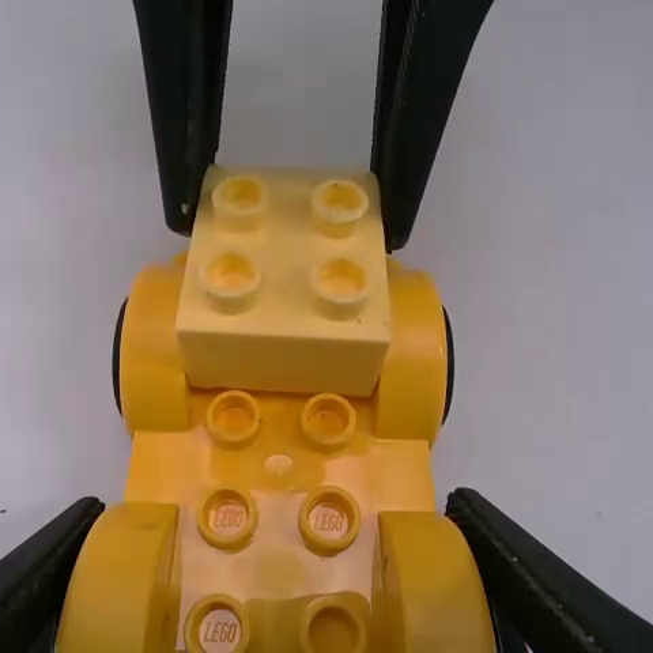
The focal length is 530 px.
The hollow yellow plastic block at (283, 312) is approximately 3 centimetres in width.
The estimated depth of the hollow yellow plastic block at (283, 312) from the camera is 8 centimetres.
